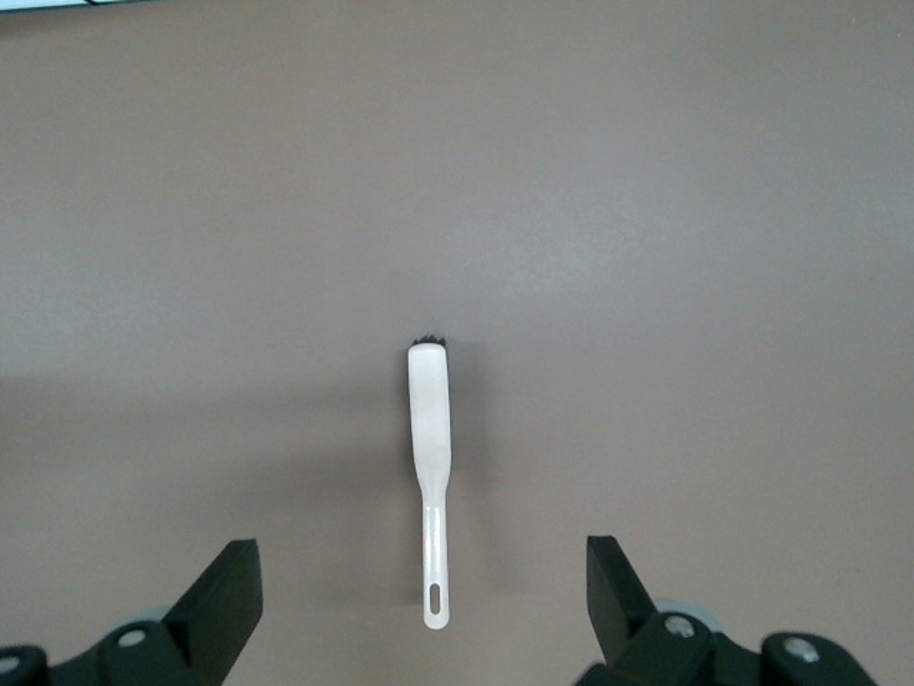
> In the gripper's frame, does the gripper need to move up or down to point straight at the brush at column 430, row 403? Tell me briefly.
It's down.
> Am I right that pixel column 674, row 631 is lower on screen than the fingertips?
Yes.
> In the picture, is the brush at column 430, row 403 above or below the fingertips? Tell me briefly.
The brush at column 430, row 403 appears above the fingertips in the picture.
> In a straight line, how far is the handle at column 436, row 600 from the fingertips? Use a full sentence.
The handle at column 436, row 600 sits 17.4 in from the gripper's fingertips.
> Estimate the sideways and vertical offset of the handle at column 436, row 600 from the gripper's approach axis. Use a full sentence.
It's 0.4 in to the left and 9.6 in down in the gripper's frame.
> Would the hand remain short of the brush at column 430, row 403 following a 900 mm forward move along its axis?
no
